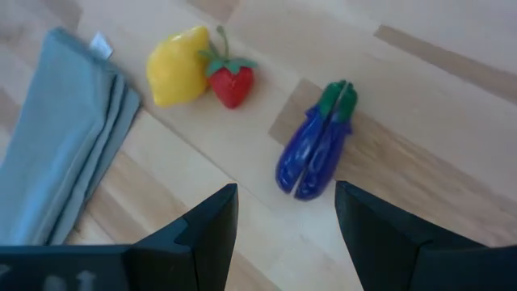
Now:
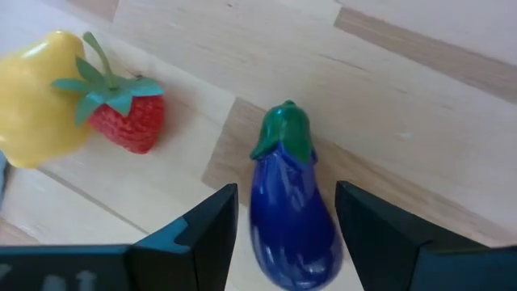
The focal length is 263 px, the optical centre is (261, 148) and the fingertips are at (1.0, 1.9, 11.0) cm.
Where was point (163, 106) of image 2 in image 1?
[253, 78]
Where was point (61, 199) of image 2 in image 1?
[166, 139]
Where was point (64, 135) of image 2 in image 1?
[191, 86]
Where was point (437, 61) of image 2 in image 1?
[445, 64]
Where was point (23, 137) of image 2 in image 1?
[166, 86]
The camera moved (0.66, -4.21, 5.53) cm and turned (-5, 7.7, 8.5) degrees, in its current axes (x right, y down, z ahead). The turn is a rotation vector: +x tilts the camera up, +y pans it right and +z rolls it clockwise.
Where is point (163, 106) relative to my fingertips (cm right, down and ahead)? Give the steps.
In image 1: (253, 78)
Lens distortion: small
With the camera's turn undone = (253, 78) rotated by (5, -7.7, -8.5) degrees = (204, 56)
Shift in y = 56 − 106 = -50 px
Pixels from centre = 56 − 148 = -92 px
Depth = (focal length × move down − pixels from centre × move ahead) / shift = (263 × (-4.21) − (-92) × 5.53) / (-50) = (-1107.23 − (-508.76)) / (-50) = -598.47 / (-50) = 12.0 cm
Right of the camera = (x − centre x) × depth / focal length = (163 − 261) × 12.0 / 263 = -4.5 cm
Down from the camera = (y − centre y) × depth / focal length = (106 − 148) × 12.0 / 263 = -1.9 cm
Offset = (right, down, depth) − fingertips = (-4.5, -1.9, 12.0) − (1.0, 1.9, 11.0) = (-5.5, -3.8, 1.0) cm
Would closing now pinch that exact spot? no
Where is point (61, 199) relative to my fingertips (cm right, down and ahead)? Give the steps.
In image 1: (166, 139)
Lens distortion: small
With the camera's turn undone = (166, 139) rotated by (5, -7.7, -8.5) degrees = (121, 133)
Shift in y = 133 − 199 = -66 px
Pixels from centre = 133 − 148 = -15 px
Depth = (focal length × move down − pixels from centre × move ahead) / shift = (263 × (-4.21) − (-15) × 5.53) / (-66) = (-1107.23 − (-82.95)) / (-66) = -1024.28 / (-66) = 15.5 cm
Right of the camera ≈ -11.9 cm
Down from the camera ≈ 3.1 cm
Offset = (right, down, depth) − fingertips = (-11.9, 3.1, 15.5) − (1.0, 1.9, 11.0) = (-12.9, 1.2, 4.5) cm
Would closing now pinch that exact spot? no
